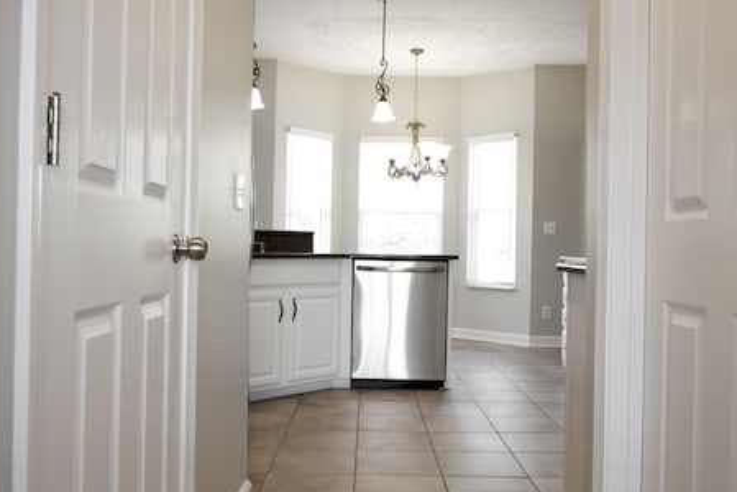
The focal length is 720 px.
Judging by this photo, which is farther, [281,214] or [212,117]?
[281,214]

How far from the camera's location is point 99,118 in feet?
3.61

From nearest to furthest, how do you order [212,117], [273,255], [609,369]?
1. [609,369]
2. [212,117]
3. [273,255]

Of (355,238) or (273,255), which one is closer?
(273,255)

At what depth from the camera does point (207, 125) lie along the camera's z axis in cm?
191

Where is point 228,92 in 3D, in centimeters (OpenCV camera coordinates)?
(-43, -48, 222)

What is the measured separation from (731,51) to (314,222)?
6.37 m

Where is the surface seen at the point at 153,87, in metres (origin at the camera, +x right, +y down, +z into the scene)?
(-0.42, -0.31, 1.39)

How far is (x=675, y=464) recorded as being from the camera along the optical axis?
1.51m

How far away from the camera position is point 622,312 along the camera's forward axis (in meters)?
1.67

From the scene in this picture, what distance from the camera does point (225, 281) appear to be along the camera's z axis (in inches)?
86.5

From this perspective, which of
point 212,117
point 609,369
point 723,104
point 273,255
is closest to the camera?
point 723,104

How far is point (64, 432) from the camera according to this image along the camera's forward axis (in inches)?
39.6

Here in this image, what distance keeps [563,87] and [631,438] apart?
19.7 feet

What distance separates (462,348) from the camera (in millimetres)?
6967

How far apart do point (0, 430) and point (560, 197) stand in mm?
6810

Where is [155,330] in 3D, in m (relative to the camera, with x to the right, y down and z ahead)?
(-0.43, 0.17, 1.46)

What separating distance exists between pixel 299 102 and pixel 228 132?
17.2 ft

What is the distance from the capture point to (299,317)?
460cm

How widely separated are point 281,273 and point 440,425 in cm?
136

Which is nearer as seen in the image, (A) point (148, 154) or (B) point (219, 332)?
(A) point (148, 154)

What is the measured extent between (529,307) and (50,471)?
651cm

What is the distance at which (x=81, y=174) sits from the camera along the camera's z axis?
104cm
